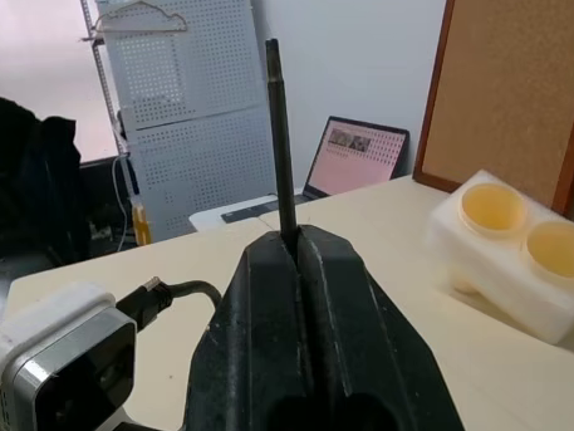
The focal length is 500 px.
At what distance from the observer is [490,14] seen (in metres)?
0.71

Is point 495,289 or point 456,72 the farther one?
point 456,72

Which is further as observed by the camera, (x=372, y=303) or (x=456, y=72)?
(x=456, y=72)

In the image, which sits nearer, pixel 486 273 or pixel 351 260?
pixel 351 260

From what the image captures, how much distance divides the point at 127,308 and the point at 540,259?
36.3 cm

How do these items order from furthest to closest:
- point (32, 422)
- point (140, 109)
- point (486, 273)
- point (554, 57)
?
point (140, 109)
point (554, 57)
point (486, 273)
point (32, 422)

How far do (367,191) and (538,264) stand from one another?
0.44m

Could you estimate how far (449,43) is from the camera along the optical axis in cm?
78.0

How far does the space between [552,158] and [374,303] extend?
25.90 inches

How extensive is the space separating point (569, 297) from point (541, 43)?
387mm

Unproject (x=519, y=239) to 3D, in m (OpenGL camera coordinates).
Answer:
(0.195, -0.020, -0.437)

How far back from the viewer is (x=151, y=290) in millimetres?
193

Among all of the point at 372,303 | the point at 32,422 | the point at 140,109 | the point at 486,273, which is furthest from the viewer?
the point at 140,109

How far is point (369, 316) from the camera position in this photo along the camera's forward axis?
71mm

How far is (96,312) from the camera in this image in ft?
0.54

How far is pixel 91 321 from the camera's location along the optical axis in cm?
15.9

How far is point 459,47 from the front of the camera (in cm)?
76.4

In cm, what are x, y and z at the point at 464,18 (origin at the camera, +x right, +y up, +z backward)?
(26.3, 29.5, -75.4)

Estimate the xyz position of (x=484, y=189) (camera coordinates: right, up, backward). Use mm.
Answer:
(178, 24, -467)

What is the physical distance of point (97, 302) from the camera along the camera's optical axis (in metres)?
0.17

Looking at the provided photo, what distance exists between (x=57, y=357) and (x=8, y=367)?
0.046 feet

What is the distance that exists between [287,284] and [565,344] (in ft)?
1.43

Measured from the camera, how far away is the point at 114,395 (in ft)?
0.56
